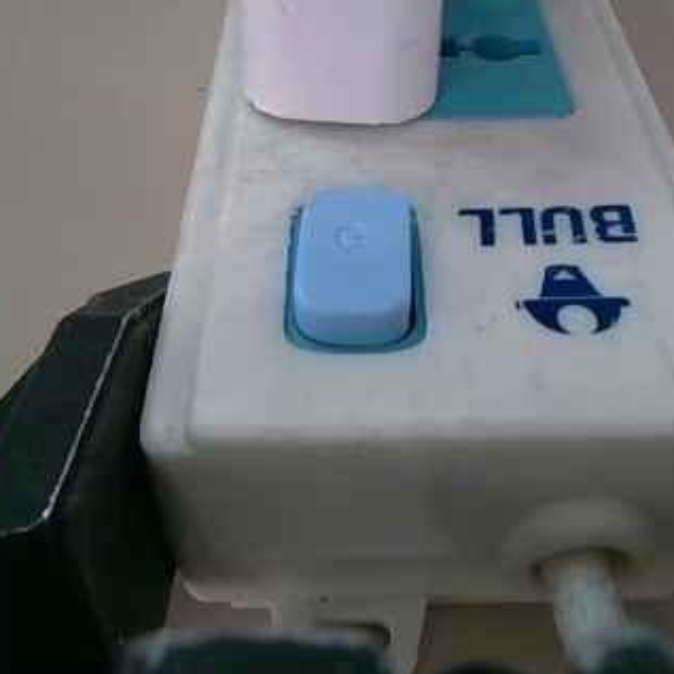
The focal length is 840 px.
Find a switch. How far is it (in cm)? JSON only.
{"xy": [350, 265], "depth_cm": 7.5}
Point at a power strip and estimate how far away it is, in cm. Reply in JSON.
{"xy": [594, 348], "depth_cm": 7.3}
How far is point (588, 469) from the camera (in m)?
0.069
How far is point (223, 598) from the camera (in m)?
0.080
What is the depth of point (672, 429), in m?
0.067
